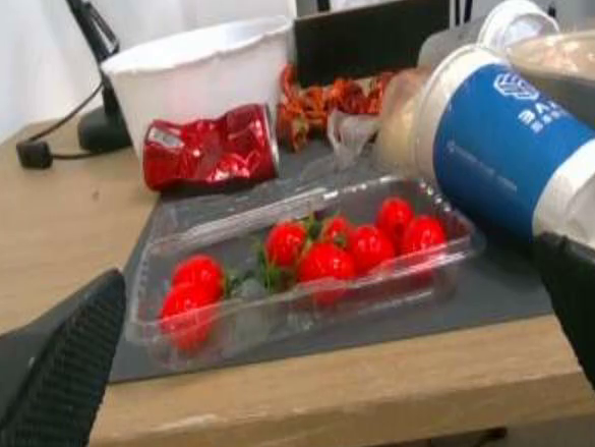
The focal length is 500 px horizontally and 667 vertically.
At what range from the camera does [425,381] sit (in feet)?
0.769

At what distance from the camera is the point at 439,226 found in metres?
0.297

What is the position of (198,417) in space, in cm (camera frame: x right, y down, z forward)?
(-4.7, 7.0, 23.6)

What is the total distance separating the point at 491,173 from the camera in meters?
0.289

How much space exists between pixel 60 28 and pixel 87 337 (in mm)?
824

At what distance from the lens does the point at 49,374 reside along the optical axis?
78mm

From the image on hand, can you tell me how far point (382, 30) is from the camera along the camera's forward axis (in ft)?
2.304

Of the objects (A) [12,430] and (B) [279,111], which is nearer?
(A) [12,430]

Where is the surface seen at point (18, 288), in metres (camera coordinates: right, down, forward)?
(-0.213, 0.038, 0.372)

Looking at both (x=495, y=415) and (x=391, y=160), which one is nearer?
(x=495, y=415)

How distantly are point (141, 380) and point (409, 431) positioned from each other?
0.458ft

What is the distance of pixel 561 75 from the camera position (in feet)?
1.059

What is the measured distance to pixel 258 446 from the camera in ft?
0.766

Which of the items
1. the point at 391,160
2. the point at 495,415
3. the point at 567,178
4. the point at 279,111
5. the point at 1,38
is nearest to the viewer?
the point at 495,415

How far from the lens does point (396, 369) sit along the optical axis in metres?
0.244

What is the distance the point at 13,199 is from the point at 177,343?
39.9 centimetres

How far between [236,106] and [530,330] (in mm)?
331

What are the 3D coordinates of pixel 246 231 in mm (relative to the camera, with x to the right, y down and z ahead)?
(-35, 5, 348)

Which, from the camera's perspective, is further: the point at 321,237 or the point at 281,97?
the point at 281,97

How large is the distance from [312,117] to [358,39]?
0.226m

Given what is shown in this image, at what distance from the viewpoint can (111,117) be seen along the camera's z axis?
64.6 centimetres

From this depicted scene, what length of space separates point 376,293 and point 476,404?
65 mm

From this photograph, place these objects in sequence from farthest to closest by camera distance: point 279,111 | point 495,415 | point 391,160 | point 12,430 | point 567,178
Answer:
point 279,111, point 391,160, point 567,178, point 495,415, point 12,430
